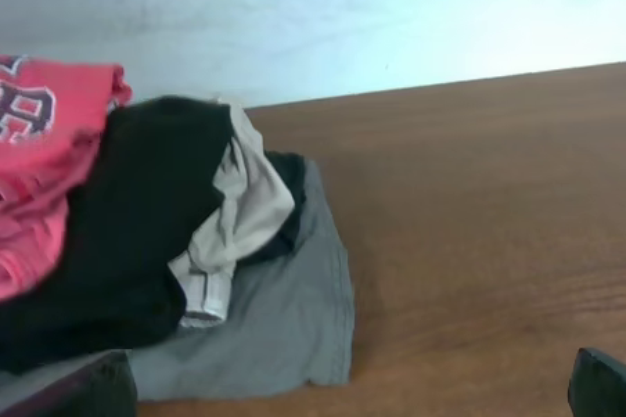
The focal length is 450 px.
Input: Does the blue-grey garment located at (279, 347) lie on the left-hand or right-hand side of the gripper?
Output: left
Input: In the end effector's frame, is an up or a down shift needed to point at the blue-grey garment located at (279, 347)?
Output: down
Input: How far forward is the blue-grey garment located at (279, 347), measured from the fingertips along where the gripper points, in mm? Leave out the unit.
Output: 142
